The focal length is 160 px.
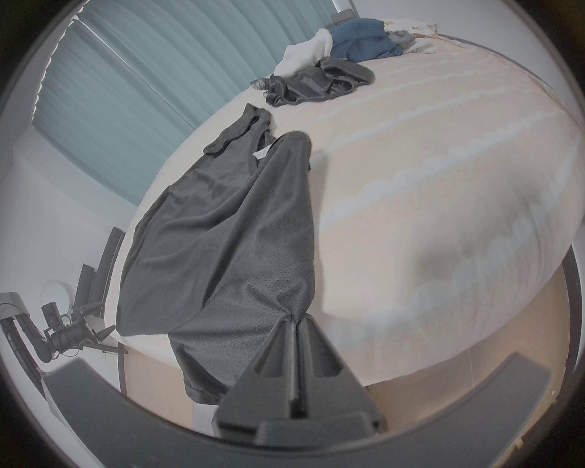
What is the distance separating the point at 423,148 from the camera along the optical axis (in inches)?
3.86

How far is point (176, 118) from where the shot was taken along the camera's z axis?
1.101 metres

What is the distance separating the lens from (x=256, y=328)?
3.77 inches

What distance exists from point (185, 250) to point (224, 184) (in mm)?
104

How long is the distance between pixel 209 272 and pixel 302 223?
4.06 inches

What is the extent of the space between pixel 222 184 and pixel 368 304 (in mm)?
221

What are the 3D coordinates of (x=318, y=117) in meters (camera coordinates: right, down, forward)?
(0.037, -0.164, 0.189)

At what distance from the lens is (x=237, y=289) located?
11.7 cm

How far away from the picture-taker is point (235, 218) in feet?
0.444

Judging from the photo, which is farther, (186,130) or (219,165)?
(186,130)

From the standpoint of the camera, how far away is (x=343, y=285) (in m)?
0.089

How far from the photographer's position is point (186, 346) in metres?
0.118

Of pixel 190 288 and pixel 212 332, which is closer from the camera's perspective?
pixel 212 332

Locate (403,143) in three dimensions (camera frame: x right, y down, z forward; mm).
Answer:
(99, -80, 110)

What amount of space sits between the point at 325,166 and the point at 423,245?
0.106 m

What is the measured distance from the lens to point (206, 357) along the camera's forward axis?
0.103 meters

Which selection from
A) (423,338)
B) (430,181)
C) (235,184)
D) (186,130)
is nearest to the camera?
(423,338)

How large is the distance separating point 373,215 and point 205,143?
1.961ft

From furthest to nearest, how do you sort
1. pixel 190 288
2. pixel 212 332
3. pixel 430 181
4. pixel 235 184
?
pixel 235 184 > pixel 190 288 > pixel 212 332 > pixel 430 181

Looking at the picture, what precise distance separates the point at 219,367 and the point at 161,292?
0.159m

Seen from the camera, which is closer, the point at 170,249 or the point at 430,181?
the point at 430,181

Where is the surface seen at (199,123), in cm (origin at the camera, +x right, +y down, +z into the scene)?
(-92.3, -110.2, 123.2)

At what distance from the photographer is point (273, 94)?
0.275m
